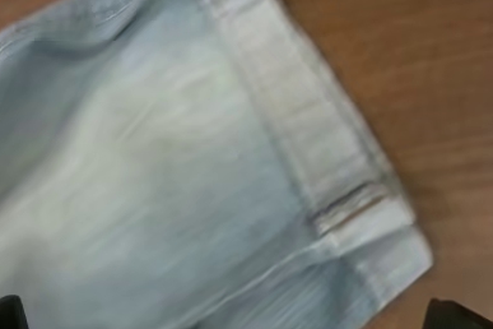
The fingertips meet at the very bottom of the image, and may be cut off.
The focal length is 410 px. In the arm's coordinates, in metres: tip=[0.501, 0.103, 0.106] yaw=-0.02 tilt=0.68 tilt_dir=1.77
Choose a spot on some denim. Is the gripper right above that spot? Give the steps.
Denim: at (152, 185)
Going straight down, the gripper lands at: (273, 290)
Gap right in the image ≈ -0.066 m
Gap up in the image ≈ 0.054 m
Image right, in the arm's axes = (cos(yaw), sin(yaw)) = (cos(-0.02), sin(-0.02)) = (1.000, -0.020)
Image up, in the arm's axes = (-sin(yaw), cos(yaw)) = (0.020, 1.000)
Move = gap right × image right + gap up × image up = -0.066 × (1.000, -0.020) + 0.054 × (0.020, 1.000) = (-0.065, 0.055) m
Target = tip + move = (0.501, 0.103) + (-0.065, 0.055) = (0.436, 0.158) m
Distance to move = √((-0.065)² + 0.055²) = 0.085 m
Lined up (within 0.02 m)? 0.085 ≥ 0.02, so no
